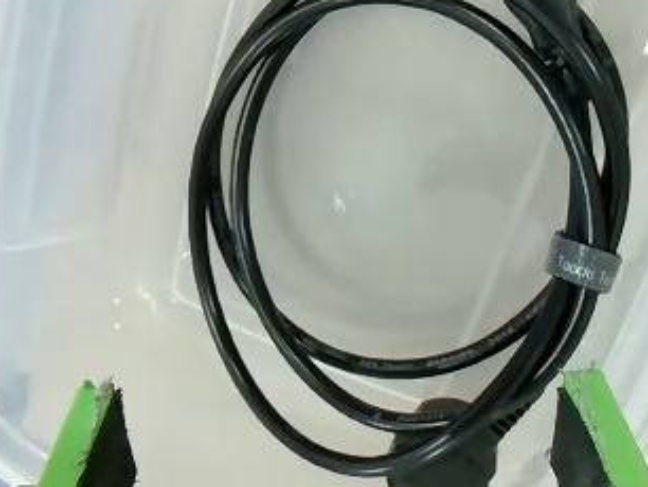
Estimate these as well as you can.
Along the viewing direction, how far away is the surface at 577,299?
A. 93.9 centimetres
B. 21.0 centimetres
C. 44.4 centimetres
B
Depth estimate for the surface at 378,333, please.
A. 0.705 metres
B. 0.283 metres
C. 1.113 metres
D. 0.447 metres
B
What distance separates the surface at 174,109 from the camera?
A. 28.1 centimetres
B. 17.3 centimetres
A
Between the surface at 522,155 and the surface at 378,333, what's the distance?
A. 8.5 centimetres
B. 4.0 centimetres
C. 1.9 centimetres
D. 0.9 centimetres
A
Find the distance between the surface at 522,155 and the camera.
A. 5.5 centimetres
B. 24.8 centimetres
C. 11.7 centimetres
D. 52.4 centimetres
B
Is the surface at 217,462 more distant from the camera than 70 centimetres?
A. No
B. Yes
A
